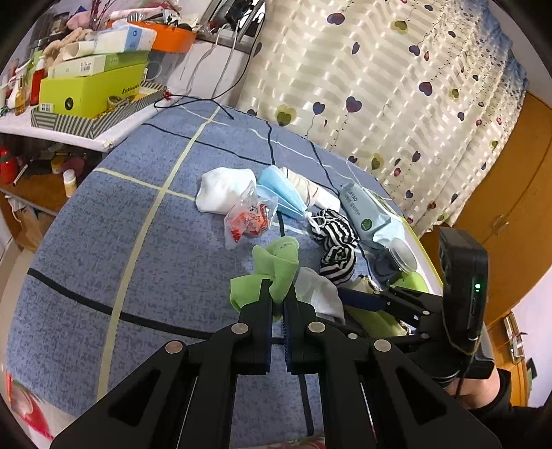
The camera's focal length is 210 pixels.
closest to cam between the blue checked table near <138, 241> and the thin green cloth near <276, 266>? the thin green cloth
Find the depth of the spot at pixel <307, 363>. about 0.065 metres
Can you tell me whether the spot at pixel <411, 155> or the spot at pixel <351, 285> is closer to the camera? the spot at pixel <351, 285>
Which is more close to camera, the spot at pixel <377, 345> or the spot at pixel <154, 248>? the spot at pixel <377, 345>
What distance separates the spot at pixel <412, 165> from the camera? about 0.895 metres
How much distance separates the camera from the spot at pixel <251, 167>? about 0.365 metres
